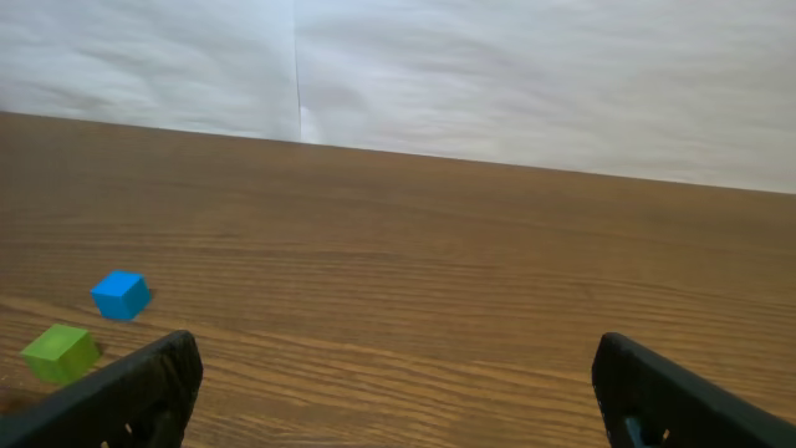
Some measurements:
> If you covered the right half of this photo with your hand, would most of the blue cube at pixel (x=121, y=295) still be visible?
yes
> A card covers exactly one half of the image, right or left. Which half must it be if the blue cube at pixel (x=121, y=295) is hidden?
left
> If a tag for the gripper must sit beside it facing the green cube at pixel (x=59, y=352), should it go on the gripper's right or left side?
left
